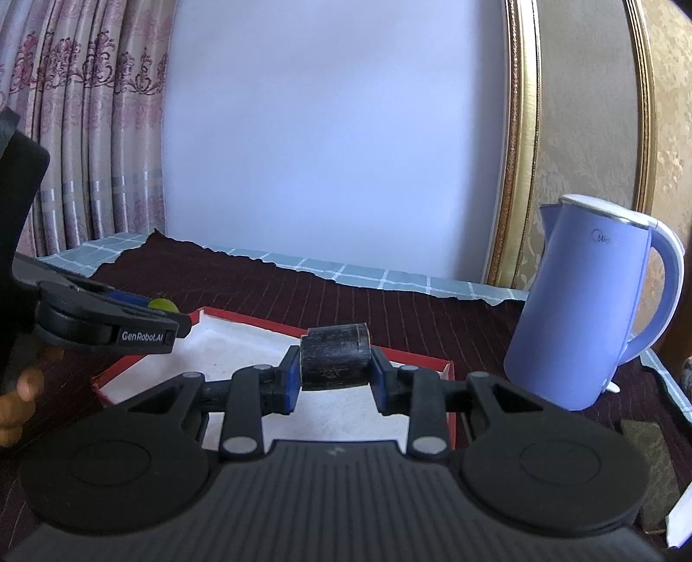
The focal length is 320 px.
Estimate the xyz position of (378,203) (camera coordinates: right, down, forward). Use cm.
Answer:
(11.6, -19.7, 86.3)

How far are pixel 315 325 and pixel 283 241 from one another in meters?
0.616

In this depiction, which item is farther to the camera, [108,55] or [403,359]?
[108,55]

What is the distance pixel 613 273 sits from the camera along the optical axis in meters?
0.232

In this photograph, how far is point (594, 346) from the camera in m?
0.253

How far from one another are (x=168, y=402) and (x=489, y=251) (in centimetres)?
76.4

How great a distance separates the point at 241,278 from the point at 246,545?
0.564 metres

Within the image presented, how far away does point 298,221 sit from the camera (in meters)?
0.974

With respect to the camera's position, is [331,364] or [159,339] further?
[159,339]

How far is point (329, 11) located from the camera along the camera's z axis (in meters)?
0.712

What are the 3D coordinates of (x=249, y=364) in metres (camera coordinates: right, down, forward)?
(-0.098, 0.101, 0.346)

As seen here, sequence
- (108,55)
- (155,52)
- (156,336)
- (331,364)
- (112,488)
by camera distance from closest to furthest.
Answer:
(112,488) < (331,364) < (156,336) < (108,55) < (155,52)

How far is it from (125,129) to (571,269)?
4.431 feet

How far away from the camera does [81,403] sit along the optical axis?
0.782 feet

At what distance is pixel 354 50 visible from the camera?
737mm

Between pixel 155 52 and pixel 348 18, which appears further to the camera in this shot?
pixel 155 52

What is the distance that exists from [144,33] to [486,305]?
1.476 meters

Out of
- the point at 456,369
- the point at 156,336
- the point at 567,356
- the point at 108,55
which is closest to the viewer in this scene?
the point at 156,336

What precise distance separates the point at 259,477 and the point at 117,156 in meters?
1.297

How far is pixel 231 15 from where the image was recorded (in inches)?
32.07

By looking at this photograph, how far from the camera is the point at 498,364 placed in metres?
0.370

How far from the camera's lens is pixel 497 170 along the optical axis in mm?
707

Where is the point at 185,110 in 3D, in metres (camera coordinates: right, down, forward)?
(-0.568, -0.623, 1.006)
